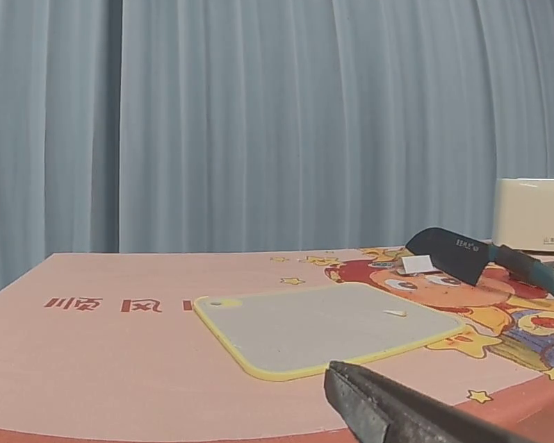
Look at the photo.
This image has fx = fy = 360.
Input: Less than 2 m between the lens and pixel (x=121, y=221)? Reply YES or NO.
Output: YES
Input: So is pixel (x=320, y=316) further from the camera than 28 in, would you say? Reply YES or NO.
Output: NO
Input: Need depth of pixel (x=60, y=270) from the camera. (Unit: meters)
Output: 0.522 m
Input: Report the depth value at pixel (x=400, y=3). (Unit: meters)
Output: 1.380 m
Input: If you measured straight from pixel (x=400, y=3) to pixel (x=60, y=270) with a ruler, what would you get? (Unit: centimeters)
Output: 156.8 cm
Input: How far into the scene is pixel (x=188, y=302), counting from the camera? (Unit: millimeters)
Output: 431 mm
